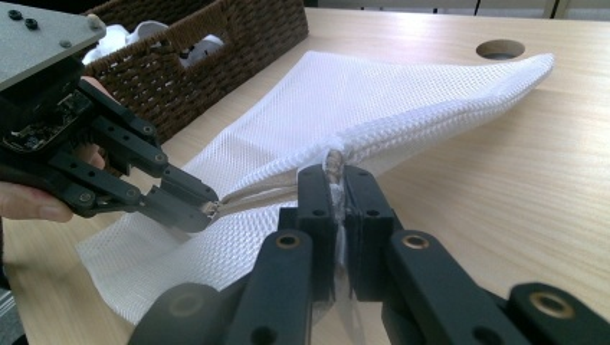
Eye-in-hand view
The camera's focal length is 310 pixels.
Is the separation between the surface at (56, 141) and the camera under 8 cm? No
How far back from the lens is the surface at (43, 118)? 17.0 cm or so.
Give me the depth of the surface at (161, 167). Looks like 20.3 cm.
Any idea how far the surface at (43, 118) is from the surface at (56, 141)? About 1.4 cm.
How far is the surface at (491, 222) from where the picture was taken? 22.1 cm or so.
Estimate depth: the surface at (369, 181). 9.6 cm or so.
